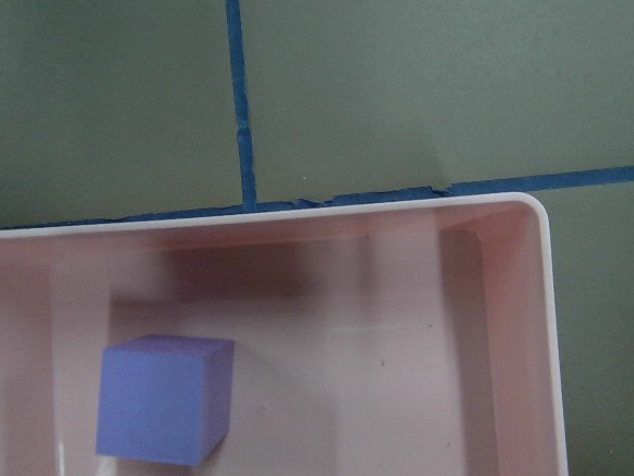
> Depth to pixel x=12, y=171, please. Tell me briefly.
Approximately 38.0 centimeters.
> How far into the scene is pixel x=314, y=92, counting from the camera? Tell me briefly.
It's roughly 35.4 centimeters from the lens.
> Work out how much farther pixel x=411, y=309 lies from the camera than pixel x=243, y=219 does. Tell me briefly.
About 8.7 centimeters.
> Camera-to-pixel x=220, y=128 range? Tell me briefly.
Its depth is about 36.1 centimeters.
> What depth does the camera see pixel x=312, y=258 at? Tell me briefly.
About 34.6 centimeters.
